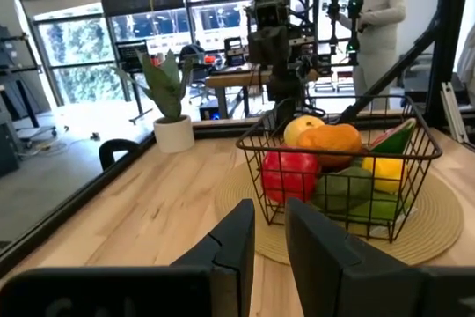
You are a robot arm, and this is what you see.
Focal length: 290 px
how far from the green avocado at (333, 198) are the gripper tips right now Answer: About 26.2 cm straight-line.
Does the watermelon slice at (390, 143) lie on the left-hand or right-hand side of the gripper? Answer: Right.
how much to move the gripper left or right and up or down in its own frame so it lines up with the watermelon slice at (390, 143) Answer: The gripper should go 20.1 cm to the right and 5.9 cm down.
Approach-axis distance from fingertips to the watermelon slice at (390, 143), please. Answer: Looks like 29.2 cm.
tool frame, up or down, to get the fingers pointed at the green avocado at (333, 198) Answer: In the gripper's own frame, pointing straight at the green avocado at (333, 198) requires the gripper to move down.
